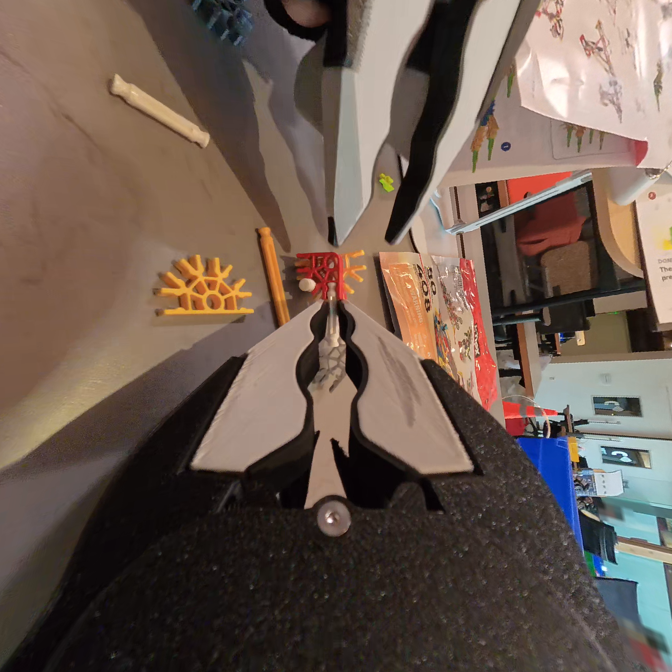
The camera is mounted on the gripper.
> Measured from the camera, is pixel x=605, y=67 farther than the loose yellow half-round connector near x=203, y=288?
Yes
> Which of these two is further from the camera: pixel x=619, y=69, pixel x=118, y=48? Use a full sentence.
Comparing pixel x=619, y=69 with pixel x=118, y=48, the object at greater depth is pixel x=619, y=69.
> Tell me if pixel x=487, y=320 is farther away than the small red-and-yellow connector assembly near x=327, y=272.
Yes
> What is the distance between the camera and the yellow rod near x=273, y=275? Use centimetres. Roughly is fine. Use a full sentence.
From where the picture was taken, the yellow rod near x=273, y=275 is about 14 cm away.
